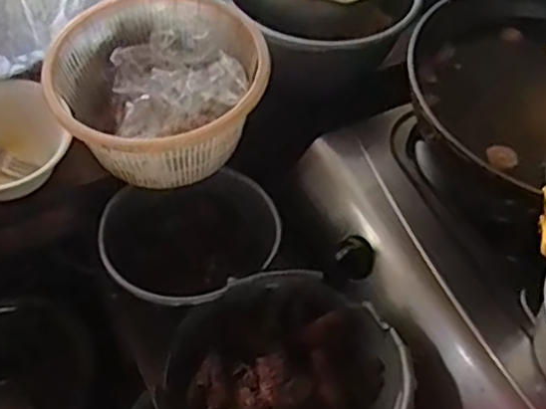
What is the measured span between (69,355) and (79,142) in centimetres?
59.9

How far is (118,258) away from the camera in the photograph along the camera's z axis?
723mm

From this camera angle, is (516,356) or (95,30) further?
(95,30)

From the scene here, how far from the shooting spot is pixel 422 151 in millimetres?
639

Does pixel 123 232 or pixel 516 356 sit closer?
pixel 516 356

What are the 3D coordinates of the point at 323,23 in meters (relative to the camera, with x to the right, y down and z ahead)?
(0.054, -0.199, 0.759)

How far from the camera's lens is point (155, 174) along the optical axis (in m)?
0.69

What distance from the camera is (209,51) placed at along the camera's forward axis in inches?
29.34

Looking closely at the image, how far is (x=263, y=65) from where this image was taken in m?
0.68

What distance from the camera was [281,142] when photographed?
823 millimetres

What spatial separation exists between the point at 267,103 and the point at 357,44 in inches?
4.78

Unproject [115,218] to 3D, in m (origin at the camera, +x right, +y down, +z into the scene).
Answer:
(-0.173, 0.015, 0.725)

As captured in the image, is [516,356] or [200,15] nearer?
[516,356]

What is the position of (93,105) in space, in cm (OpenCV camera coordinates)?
(-20.4, -11.1, 75.5)

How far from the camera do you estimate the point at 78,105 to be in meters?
0.73

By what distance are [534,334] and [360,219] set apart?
207 millimetres

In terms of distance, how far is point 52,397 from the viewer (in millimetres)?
1132

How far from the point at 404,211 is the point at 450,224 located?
51mm

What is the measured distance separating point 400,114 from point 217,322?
323 mm

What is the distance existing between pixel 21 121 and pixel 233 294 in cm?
29.7

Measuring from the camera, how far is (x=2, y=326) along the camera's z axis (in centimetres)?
129.1
